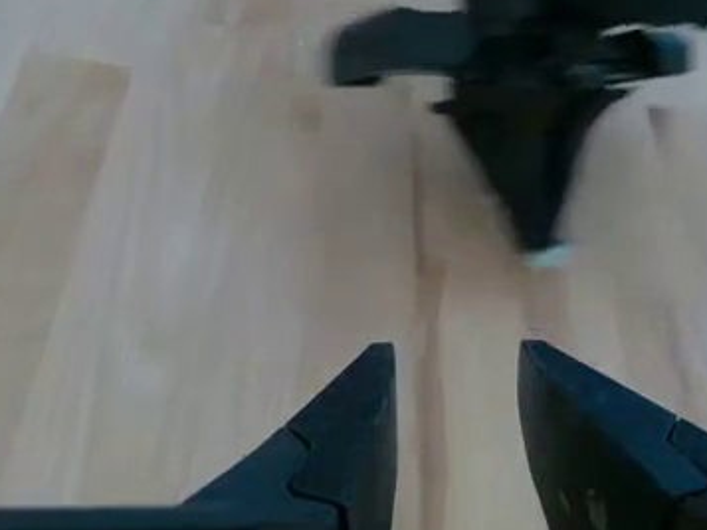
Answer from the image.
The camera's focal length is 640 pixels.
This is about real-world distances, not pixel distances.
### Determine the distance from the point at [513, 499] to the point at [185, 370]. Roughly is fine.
5 inches

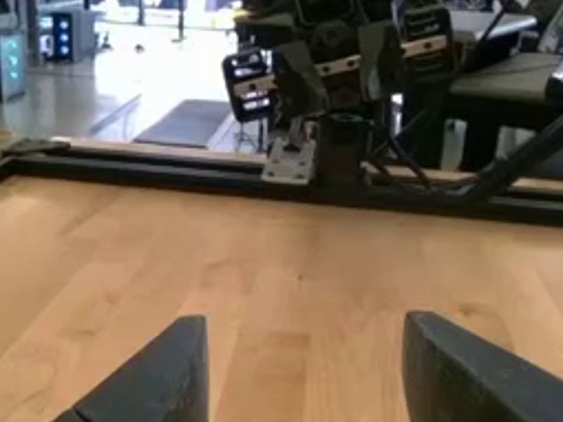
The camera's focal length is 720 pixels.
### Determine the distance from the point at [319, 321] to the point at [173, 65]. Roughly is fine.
184 inches

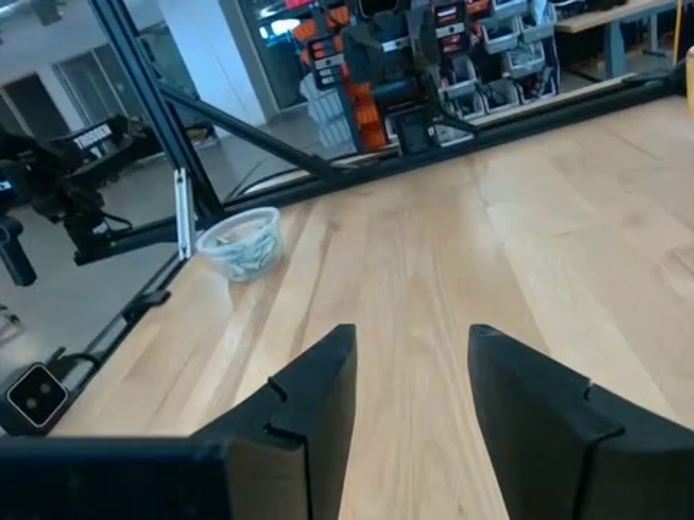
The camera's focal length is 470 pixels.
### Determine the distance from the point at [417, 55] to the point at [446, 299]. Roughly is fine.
11 inches

